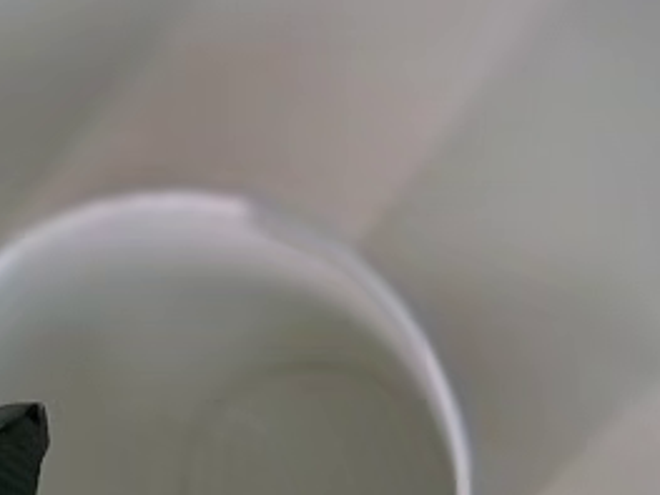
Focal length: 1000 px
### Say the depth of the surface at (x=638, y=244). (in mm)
The surface at (x=638, y=244) sits about 196 millimetres away.

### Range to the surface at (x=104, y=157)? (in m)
I'd say 0.222 metres.

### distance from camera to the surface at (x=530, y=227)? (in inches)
7.9 inches from the camera.

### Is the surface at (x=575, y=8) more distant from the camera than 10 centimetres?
yes

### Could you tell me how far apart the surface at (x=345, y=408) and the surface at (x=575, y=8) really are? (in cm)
Best guess: 9.3 centimetres.

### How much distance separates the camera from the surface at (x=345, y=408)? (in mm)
Around 195 millimetres.

